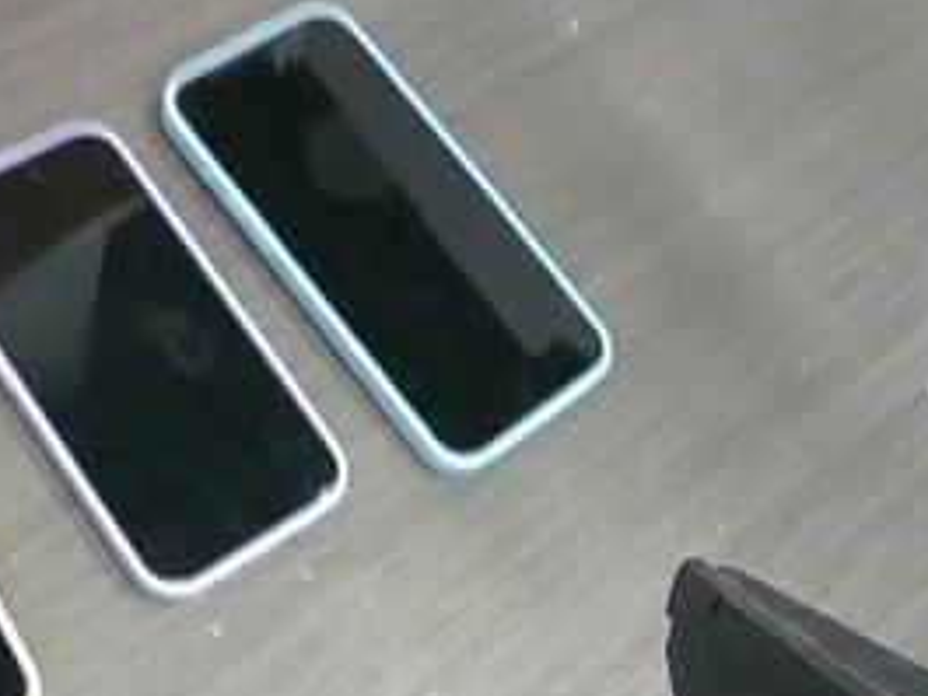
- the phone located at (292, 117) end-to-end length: 17.1 centimetres
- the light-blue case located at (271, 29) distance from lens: 48.5 centimetres
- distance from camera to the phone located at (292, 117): 47.1 centimetres
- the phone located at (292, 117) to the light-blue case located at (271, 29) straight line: 3.8 centimetres
